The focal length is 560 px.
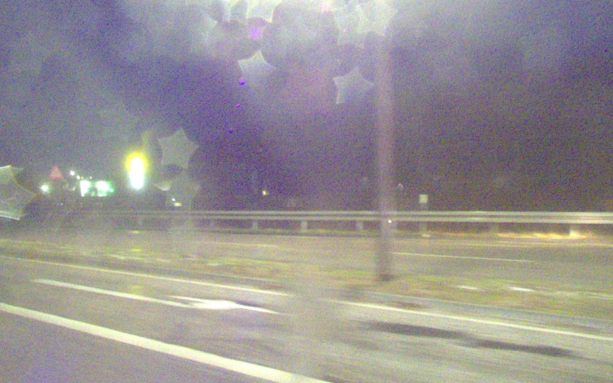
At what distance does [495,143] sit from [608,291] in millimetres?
62817

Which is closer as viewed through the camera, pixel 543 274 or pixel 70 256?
pixel 543 274

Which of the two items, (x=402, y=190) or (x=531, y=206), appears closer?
(x=531, y=206)

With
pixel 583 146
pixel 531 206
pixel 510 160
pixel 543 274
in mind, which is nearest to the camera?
pixel 543 274

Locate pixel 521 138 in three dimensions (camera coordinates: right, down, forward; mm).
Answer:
(22679, -5592, 64757)

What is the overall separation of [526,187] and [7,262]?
18.6 metres

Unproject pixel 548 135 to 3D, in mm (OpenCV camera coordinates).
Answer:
(24606, -5695, 62896)

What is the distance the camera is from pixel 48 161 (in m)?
26.0

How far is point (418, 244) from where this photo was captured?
1566cm

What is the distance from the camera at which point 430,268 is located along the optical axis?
10.4 metres

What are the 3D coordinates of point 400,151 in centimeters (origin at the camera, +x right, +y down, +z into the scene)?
(129, -56, 825)

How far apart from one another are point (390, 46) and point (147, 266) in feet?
17.6

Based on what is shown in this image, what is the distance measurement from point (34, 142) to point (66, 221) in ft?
22.0

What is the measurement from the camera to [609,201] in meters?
22.2

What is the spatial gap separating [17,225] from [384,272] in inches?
993

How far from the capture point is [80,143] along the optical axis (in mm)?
26842

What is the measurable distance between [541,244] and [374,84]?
8.64 m

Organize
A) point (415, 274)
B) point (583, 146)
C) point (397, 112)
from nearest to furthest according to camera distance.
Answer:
point (397, 112)
point (415, 274)
point (583, 146)

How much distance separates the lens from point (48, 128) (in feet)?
85.2

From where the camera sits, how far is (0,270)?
973 centimetres

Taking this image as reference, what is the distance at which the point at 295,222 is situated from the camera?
21.8 metres

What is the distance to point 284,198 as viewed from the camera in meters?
28.8
